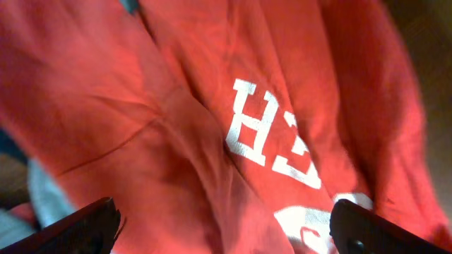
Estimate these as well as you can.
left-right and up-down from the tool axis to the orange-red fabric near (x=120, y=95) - left by 7.7 centimeters, up by 2.2 centimeters
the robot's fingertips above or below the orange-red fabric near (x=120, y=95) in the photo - below
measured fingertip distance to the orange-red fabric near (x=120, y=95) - 12.1 centimeters
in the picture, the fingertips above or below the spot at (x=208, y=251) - above
